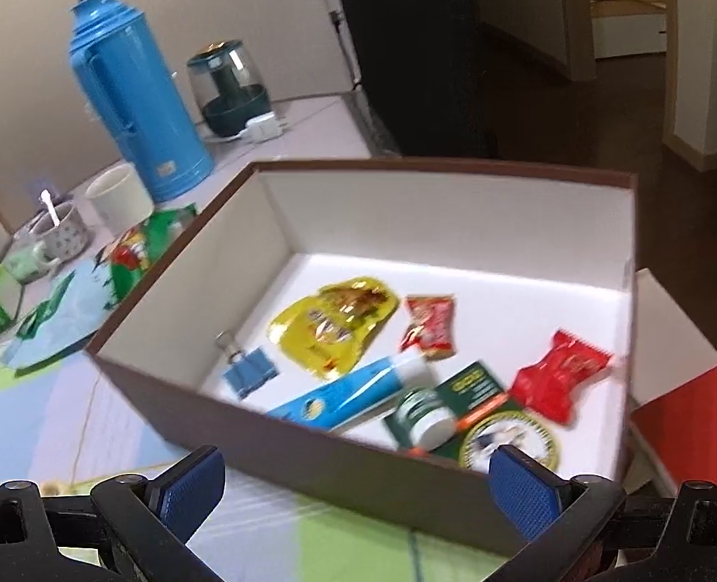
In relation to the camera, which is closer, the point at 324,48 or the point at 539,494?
the point at 539,494

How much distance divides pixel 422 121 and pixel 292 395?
88.5 cm

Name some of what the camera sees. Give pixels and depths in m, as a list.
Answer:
- dark wooden floor [657,181]: 1.692 m

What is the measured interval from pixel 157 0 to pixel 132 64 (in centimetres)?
65.9

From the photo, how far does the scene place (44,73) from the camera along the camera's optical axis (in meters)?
1.116

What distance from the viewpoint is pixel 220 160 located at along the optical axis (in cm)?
80.6

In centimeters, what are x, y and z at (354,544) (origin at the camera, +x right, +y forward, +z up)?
(-0.2, 29.9, -16.4)

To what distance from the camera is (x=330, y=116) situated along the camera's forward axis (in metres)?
0.822

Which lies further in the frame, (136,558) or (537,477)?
(537,477)

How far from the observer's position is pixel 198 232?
42.0 centimetres

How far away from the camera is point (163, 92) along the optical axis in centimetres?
67.4

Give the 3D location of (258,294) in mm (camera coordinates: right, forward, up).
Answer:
(-100, 500, -2)

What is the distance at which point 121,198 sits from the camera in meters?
0.662

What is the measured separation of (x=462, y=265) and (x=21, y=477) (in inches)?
19.09

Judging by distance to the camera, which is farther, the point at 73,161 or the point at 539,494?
the point at 73,161

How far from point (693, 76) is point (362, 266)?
182.5cm

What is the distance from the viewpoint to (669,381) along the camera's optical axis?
771mm

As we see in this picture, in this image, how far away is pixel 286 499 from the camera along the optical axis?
1.099ft
